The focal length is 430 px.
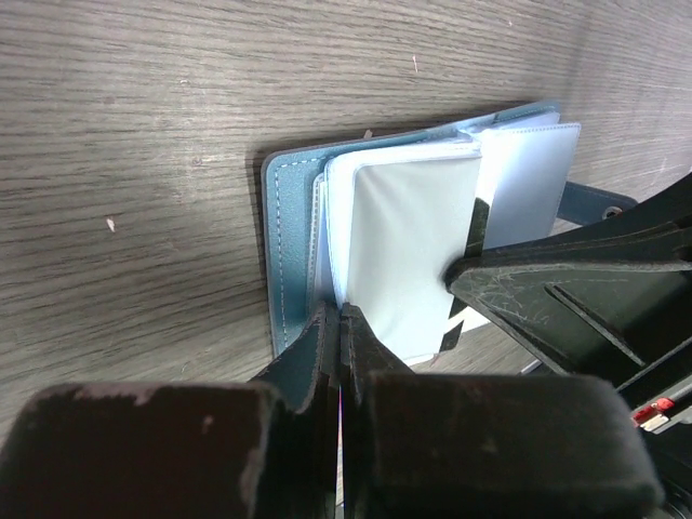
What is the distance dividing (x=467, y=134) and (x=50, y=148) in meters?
0.126

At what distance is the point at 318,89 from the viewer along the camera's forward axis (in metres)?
0.120

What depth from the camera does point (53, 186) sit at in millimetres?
87

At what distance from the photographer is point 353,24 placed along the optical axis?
119 mm

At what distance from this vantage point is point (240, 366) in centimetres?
14.0

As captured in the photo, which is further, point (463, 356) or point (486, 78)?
point (463, 356)

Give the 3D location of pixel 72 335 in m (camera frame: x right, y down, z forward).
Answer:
(-0.066, 0.018, 0.101)

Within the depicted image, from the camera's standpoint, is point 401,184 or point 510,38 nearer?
point 401,184

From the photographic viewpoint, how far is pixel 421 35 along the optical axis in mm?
137

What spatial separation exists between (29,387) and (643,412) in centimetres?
19.7

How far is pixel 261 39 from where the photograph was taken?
10.4 centimetres

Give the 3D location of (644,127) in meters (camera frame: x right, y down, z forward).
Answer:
(0.225, -0.102, 0.317)

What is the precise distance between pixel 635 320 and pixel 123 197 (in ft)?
0.586

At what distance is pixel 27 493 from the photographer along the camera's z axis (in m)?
0.029

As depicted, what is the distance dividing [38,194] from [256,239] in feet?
0.178

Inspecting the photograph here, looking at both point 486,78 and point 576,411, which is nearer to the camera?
point 576,411

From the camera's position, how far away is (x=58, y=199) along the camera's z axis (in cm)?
8.8
